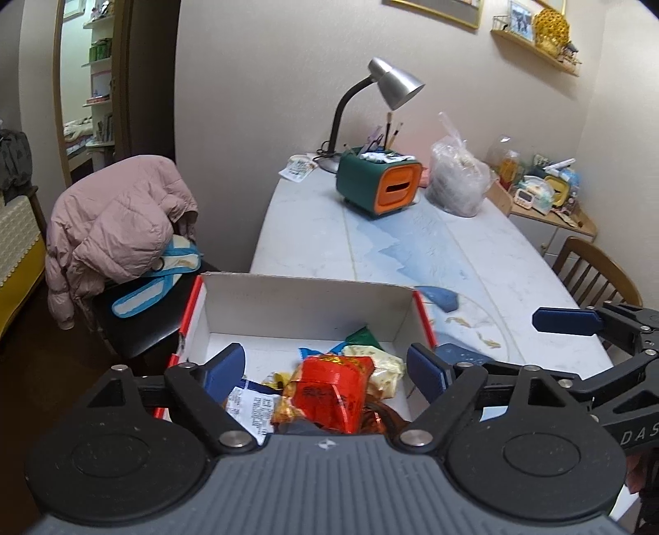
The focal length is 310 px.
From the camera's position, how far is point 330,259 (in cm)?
59.1

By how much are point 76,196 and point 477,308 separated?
42.18 inches

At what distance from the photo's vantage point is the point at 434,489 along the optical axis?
44 mm

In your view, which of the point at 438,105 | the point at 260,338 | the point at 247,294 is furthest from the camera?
the point at 438,105

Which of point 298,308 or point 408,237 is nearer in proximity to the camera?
point 298,308

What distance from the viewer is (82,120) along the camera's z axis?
243.8 centimetres

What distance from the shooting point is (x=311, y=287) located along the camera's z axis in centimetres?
37.6

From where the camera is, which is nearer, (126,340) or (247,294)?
(247,294)

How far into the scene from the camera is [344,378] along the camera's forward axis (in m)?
0.29

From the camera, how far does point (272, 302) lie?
1.264 ft

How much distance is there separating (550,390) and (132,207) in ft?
3.15

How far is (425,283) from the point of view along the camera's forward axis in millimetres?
573

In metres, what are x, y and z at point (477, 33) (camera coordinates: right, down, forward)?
(0.581, -0.925, 0.800)

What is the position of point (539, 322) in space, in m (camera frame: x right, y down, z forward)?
(0.160, 0.036, 0.188)

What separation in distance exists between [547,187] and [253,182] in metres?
1.20

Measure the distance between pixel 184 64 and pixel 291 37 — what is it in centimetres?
41.4

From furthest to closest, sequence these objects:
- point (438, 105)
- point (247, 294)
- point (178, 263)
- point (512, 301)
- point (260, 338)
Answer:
1. point (438, 105)
2. point (178, 263)
3. point (512, 301)
4. point (260, 338)
5. point (247, 294)

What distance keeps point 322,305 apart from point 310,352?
0.06 metres

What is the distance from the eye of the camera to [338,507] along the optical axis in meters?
0.04

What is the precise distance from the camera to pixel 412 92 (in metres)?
0.74

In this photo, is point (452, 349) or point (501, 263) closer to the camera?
point (452, 349)

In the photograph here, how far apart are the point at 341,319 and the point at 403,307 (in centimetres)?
8.4

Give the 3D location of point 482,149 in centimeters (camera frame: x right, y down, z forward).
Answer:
(65.6, -52.5, 109.9)
